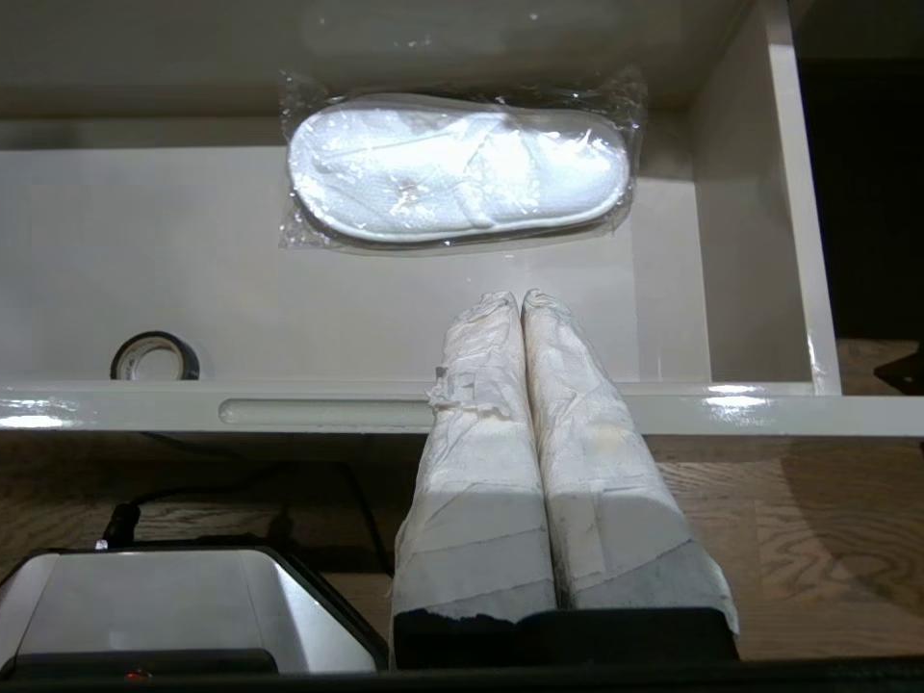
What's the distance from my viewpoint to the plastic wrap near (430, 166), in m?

~0.500 meters

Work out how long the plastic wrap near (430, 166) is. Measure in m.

~0.284 meters

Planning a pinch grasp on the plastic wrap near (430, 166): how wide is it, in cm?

~13.4 centimeters

